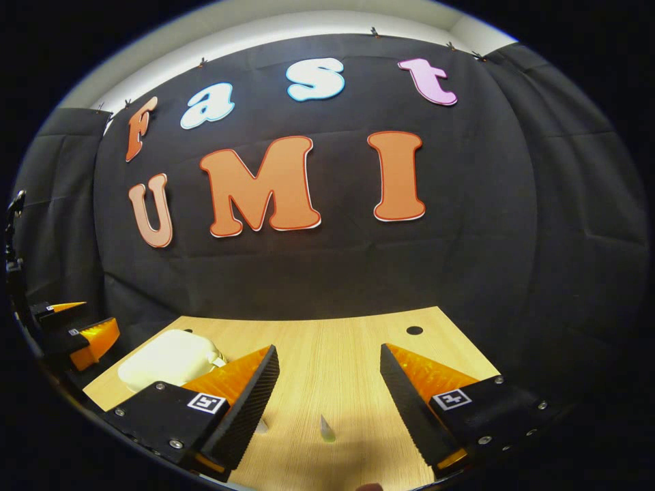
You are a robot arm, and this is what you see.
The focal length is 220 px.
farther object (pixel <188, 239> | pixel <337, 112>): Pixel <188, 239>
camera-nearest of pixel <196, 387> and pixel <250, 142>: Pixel <196, 387>
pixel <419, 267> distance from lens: 66.3 centimetres
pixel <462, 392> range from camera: 6.3 centimetres
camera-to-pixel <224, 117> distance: 52.3 centimetres
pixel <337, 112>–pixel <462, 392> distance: 68.5 centimetres
